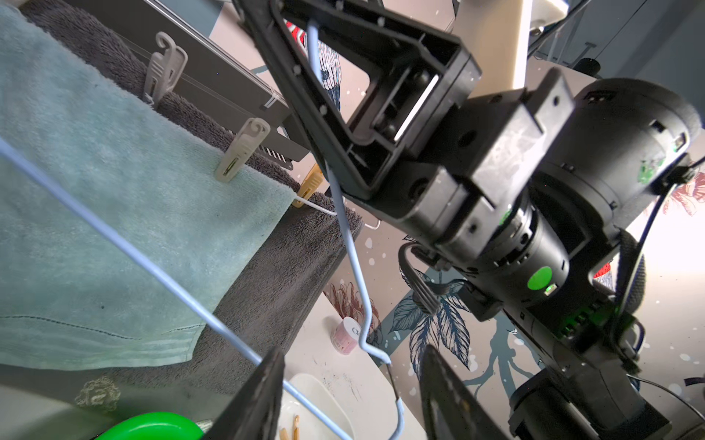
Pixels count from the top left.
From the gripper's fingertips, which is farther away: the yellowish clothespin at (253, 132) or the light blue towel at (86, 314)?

light blue towel

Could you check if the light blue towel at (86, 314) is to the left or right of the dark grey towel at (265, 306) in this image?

left

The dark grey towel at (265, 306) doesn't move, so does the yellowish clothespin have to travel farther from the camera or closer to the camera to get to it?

farther

